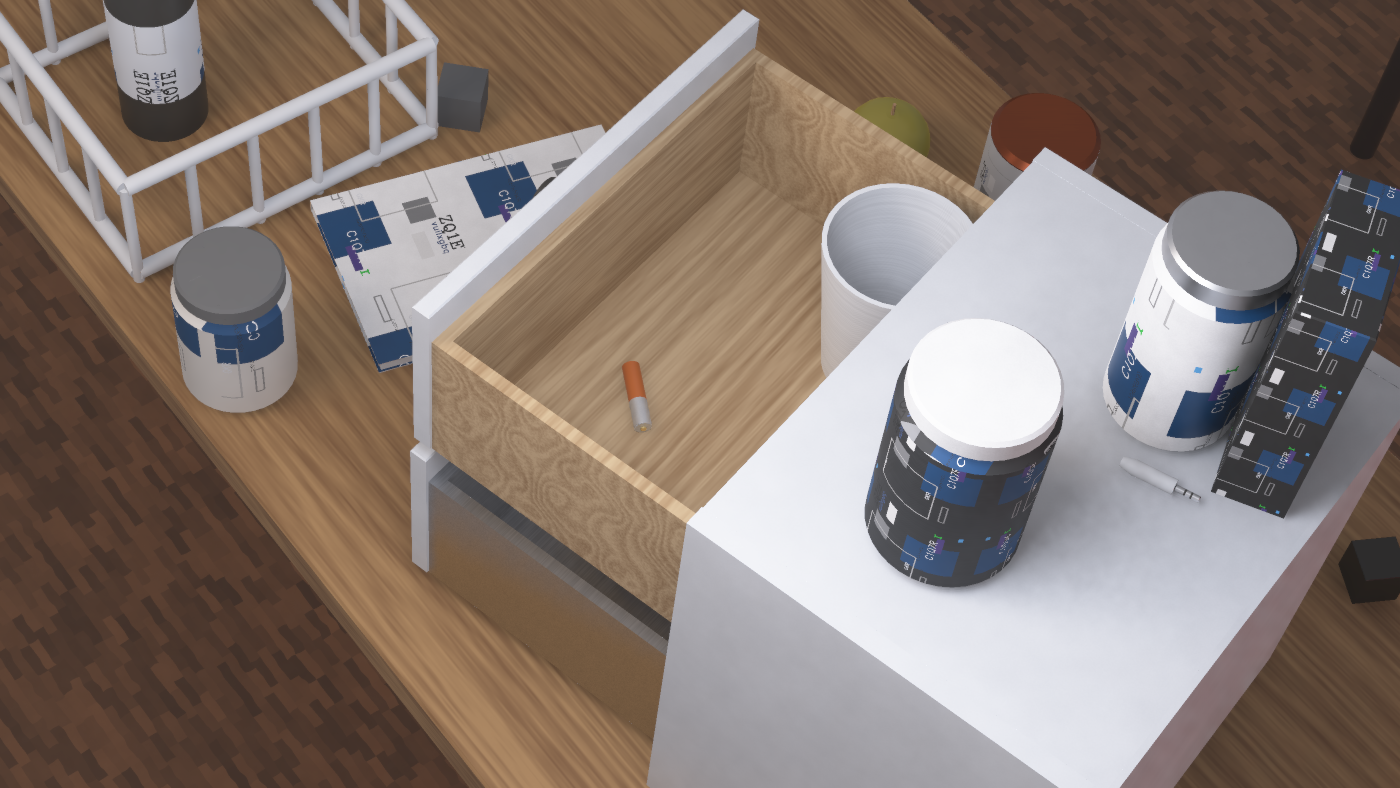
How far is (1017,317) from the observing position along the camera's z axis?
1.330 m

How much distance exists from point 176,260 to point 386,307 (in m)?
0.165

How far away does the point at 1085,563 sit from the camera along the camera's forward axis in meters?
1.245

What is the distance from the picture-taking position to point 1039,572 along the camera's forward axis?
1.240 meters

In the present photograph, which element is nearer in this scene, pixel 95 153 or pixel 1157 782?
pixel 1157 782

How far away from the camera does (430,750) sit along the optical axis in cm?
223.3

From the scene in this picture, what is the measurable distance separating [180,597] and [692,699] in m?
1.049

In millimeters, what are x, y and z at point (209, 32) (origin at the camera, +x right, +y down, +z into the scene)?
(-352, -259, 1788)

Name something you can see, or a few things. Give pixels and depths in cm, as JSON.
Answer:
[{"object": "battery", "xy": [636, 396], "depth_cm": 143.5}, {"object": "box", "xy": [1315, 346], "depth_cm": 116.1}]

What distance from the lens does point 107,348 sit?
2450 mm

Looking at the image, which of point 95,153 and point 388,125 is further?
point 388,125

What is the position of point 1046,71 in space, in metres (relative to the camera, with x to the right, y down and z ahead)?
(0.385, -0.358, 2.768)

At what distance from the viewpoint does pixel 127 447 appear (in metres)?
2.387

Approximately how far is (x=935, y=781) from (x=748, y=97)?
45.4 centimetres

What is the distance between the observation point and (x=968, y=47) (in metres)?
2.778

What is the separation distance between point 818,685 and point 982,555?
11.8 cm

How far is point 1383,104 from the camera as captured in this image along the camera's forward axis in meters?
2.661

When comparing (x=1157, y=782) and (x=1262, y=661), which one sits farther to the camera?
(x=1262, y=661)
